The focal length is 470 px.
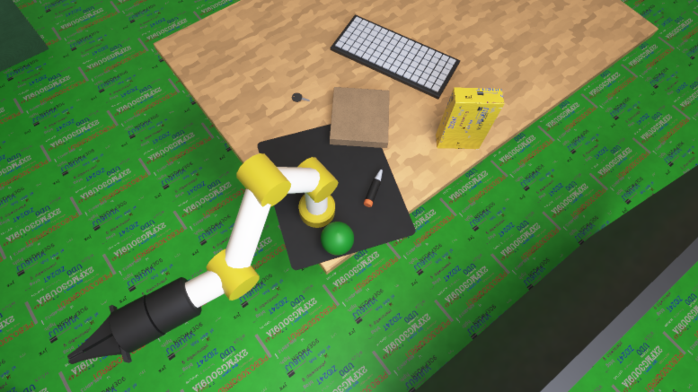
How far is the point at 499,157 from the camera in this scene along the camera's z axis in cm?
212.7

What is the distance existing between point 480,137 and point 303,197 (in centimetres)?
41.0

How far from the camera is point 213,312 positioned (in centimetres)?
179.5

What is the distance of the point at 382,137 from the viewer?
104.5 cm

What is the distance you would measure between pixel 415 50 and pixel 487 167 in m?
1.07

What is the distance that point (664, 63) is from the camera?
239.6cm

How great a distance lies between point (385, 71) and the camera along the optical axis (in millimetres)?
1140

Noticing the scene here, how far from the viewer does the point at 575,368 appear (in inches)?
22.54

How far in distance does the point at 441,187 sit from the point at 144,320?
645 mm

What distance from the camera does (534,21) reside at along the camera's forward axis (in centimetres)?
124.6

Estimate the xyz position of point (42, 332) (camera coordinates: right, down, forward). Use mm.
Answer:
(-1138, 506, 1742)

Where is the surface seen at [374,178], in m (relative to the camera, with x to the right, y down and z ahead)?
(0.054, -0.037, 1.013)

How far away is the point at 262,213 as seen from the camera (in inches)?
27.88

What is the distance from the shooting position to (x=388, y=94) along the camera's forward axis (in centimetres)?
109.5

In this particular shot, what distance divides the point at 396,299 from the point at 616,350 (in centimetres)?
85.2

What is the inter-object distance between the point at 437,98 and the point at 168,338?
132.9cm

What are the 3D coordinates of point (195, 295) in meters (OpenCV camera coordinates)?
(-0.233, 0.151, 0.712)
